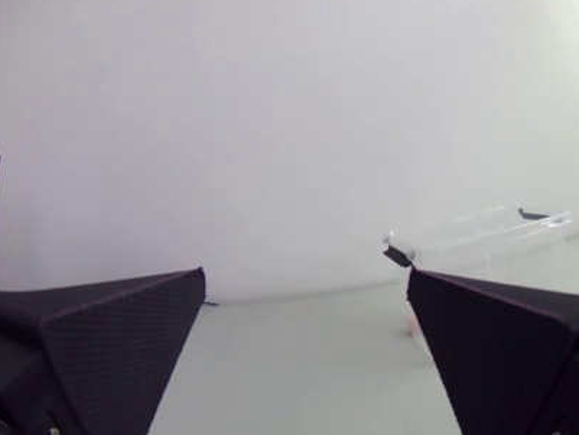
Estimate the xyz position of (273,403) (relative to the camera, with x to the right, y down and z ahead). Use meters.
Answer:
(-0.024, 0.251, 0.390)

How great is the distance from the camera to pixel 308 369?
468 millimetres

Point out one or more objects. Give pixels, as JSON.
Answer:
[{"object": "container", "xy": [478, 231]}]

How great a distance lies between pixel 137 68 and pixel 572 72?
133.6 cm

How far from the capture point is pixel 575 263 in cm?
54.3

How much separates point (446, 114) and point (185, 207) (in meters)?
0.721

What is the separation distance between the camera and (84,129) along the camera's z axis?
2.779 feet

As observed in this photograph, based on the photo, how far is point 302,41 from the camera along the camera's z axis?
74.9 centimetres

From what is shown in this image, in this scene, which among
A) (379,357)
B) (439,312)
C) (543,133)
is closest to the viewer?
(439,312)

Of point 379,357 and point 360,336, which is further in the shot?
point 360,336

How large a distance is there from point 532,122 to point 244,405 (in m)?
0.951

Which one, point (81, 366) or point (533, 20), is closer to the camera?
point (81, 366)

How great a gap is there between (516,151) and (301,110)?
1.953 feet

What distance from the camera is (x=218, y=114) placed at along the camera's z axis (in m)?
0.797

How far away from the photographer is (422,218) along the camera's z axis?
2.533 ft

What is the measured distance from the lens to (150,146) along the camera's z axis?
828 mm

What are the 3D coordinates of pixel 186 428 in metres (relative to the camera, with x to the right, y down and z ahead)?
(-0.133, 0.272, 0.343)

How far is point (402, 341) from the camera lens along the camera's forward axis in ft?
1.612
